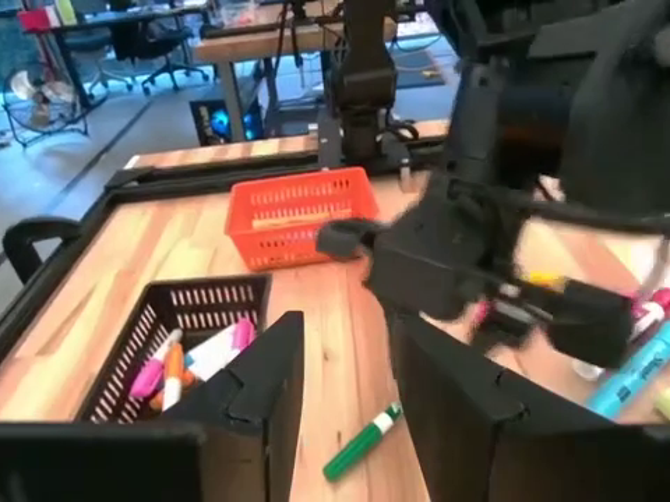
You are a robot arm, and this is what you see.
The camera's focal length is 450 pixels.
1. Which one is closer to the lens, the point at x=35, y=236 or the point at x=531, y=96, in this image?
The point at x=531, y=96 is closer.
2. I need the actual distance from the point at x=531, y=96 to the point at x=64, y=354, not the on-screen one. A rough figure will do.
Around 42 cm, point to point.
3. Depth ordering question: the point at x=60, y=147 in front of the point at x=66, y=278 relative to the camera?
no
